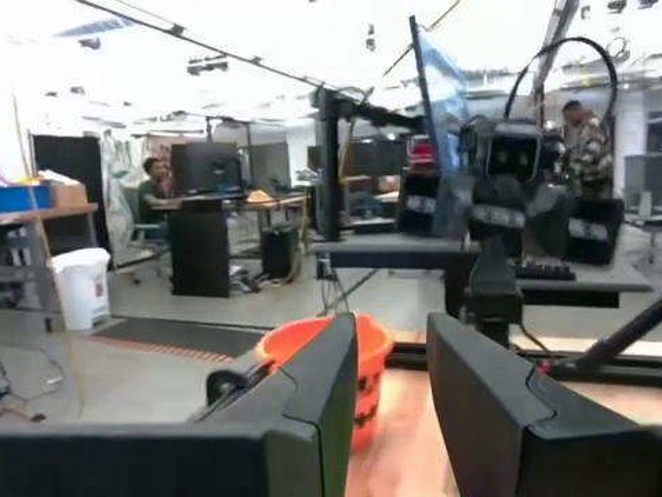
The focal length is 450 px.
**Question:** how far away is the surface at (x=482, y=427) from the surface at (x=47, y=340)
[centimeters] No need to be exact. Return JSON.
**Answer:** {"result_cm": 421}

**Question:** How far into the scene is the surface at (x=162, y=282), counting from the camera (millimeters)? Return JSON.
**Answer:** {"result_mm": 5164}

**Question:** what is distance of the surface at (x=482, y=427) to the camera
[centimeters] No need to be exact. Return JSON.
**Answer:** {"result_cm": 7}

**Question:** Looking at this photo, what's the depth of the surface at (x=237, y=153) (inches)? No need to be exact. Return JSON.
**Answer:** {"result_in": 193}

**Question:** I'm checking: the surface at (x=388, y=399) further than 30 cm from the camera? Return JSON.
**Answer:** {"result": true}

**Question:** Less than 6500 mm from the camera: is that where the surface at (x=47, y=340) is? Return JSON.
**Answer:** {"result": true}

